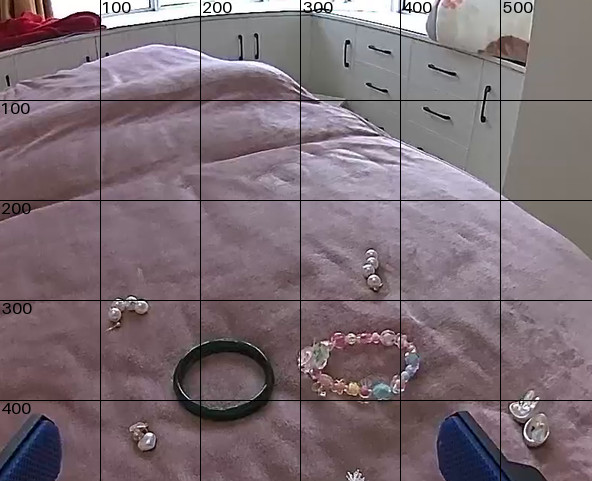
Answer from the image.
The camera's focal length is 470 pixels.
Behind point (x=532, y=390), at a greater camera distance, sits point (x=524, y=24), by 87.5 cm.
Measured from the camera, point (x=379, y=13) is 225.9 cm away.
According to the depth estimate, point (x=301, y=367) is 32.5 cm from the camera.
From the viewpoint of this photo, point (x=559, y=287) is 41.0 cm away.
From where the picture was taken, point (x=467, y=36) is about 136.0 cm away.
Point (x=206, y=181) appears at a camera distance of 57.7 cm.
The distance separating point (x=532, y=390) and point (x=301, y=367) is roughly 17.4 cm.
